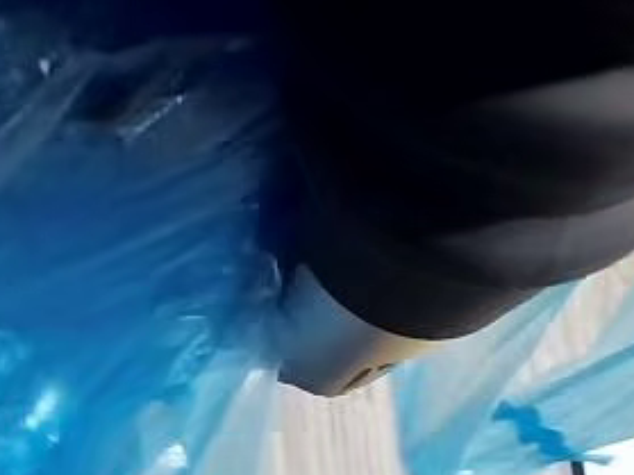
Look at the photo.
Distance between the point at (494, 251) and the point at (501, 285) please
Give it in millimeters.
6
Camera distance of the point at (501, 285) in millimeters?
90
the depth at the point at (314, 337) in millimeters?
104
What distance separates the point at (267, 35) from the point at (314, 337) in millimeters?
44
how far between the point at (251, 62) and the point at (576, 155)
Give it in millimeters.
44
What distance separates the point at (251, 62) from the camera in millimeters?
94
What distance is the point at (494, 251) from the camera at in millimeters?
87
Please tell me the depth of the point at (576, 155) as seen from the camera. Give it in millimeters.
72
